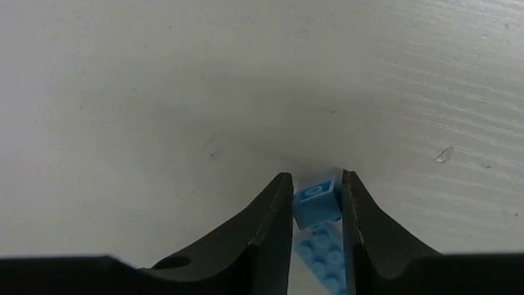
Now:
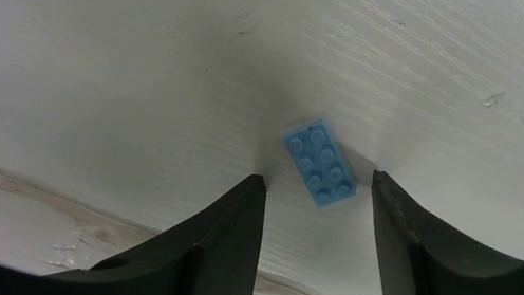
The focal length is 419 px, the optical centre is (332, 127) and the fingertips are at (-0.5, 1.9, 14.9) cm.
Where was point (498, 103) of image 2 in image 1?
[450, 156]
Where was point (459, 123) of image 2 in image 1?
[421, 185]
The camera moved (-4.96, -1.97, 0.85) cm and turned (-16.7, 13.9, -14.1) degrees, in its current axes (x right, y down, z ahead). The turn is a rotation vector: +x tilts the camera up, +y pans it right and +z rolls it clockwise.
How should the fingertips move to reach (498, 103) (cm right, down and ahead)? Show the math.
In image 1: (450, 156)
Lens distortion: small
Corrected for the turn = (450, 156) rotated by (16.7, -13.9, 14.1) degrees = (351, 49)
Shift in x = 351 - 498 = -147 px
Pixels from centre = 351 - 332 = 19 px
Depth = (focal length * move right - pixels from centre * move ahead) / shift = (419 * (-4.96) - 19 * 0.85) / (-147) = (-2078.24 - 16.15) / (-147) = -2094.39 / (-147) = 14.2 cm
Right of the camera = (x - centre x) * depth / focal length = (498 - 332) * 14.2 / 419 = 5.6 cm
Down from the camera = (y - centre y) * depth / focal length = (103 - 127) * 14.2 / 419 = -0.8 cm
Offset = (right, down, depth) - fingertips = (5.6, -0.8, 14.2) - (-0.5, 1.9, 14.9) = (6.1, -2.7, -0.7) cm
Between the fingers? no
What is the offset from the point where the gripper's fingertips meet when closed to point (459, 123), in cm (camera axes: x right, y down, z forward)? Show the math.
In image 1: (421, 185)
Lens distortion: small
Corrected for the turn = (421, 185) rotated by (16.7, -13.9, 14.1) degrees = (317, 70)
Shift in x = 317 - 459 = -142 px
Pixels from centre = 317 - 332 = -15 px
Depth = (focal length * move right - pixels from centre * move ahead) / shift = (419 * (-4.96) - (-15) * 0.85) / (-142) = (-2078.24 - (-12.75)) / (-142) = -2065.49 / (-142) = 14.5 cm
Right of the camera = (x - centre x) * depth / focal length = (459 - 332) * 14.5 / 419 = 4.4 cm
Down from the camera = (y - centre y) * depth / focal length = (123 - 127) * 14.5 / 419 = -0.1 cm
Offset = (right, down, depth) - fingertips = (4.4, -0.1, 14.5) - (-0.5, 1.9, 14.9) = (4.9, -2.0, -0.4) cm
Between the fingers? maybe
